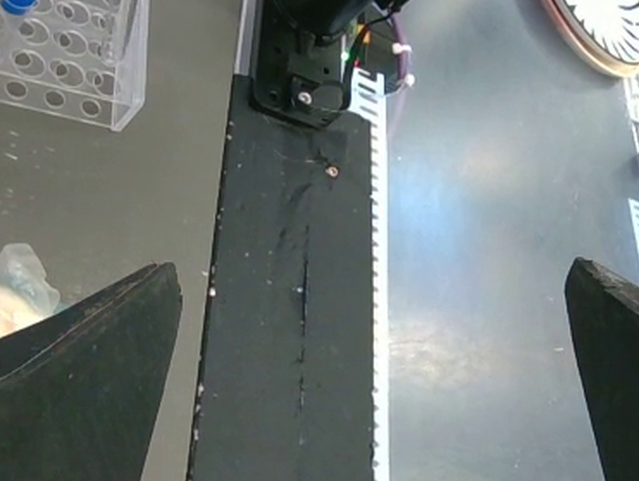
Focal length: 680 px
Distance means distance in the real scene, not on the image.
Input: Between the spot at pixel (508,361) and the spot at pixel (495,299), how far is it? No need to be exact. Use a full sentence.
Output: In the real scene, the spot at pixel (495,299) and the spot at pixel (508,361) are separated by 5 cm, point to point.
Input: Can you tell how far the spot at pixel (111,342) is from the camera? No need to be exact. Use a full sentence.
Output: In this image, the depth of the spot at pixel (111,342) is roughly 12 cm.
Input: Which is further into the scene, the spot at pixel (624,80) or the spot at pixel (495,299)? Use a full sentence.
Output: Between the spot at pixel (624,80) and the spot at pixel (495,299), the greater distance from the camera belongs to the spot at pixel (624,80).
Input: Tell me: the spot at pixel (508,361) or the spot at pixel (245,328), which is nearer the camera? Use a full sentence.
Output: Between the spot at pixel (508,361) and the spot at pixel (245,328), the lens is nearest to the spot at pixel (245,328).
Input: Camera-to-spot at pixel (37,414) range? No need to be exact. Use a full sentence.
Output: The distance from the camera to the spot at pixel (37,414) is 9 cm.
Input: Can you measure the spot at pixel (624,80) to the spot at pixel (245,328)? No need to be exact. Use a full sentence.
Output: The distance of the spot at pixel (624,80) from the spot at pixel (245,328) is about 64 cm.
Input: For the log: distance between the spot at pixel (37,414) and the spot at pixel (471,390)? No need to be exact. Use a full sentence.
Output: A string stretched from the spot at pixel (37,414) to the spot at pixel (471,390) would measure 42 cm.
